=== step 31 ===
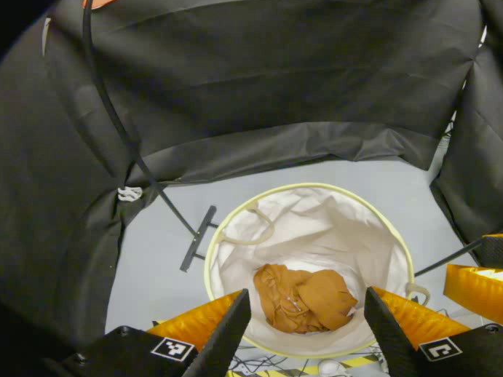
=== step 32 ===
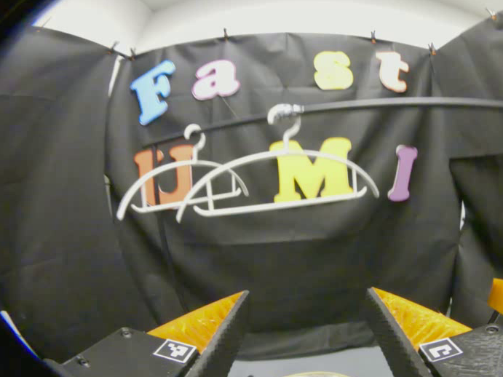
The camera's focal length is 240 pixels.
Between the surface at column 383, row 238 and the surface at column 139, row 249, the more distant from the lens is the surface at column 139, row 249.
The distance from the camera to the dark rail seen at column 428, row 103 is 0.252 meters.
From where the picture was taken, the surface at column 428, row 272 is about 0.818 meters away.
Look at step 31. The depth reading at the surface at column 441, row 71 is 0.572 meters.
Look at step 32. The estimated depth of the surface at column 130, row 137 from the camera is 1.011 meters.
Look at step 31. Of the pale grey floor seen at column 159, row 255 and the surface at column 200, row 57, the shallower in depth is the surface at column 200, row 57.
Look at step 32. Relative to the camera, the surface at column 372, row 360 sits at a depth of 0.744 meters.
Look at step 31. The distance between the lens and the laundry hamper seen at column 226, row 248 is 0.453 meters.
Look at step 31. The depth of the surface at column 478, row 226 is 0.600 meters.
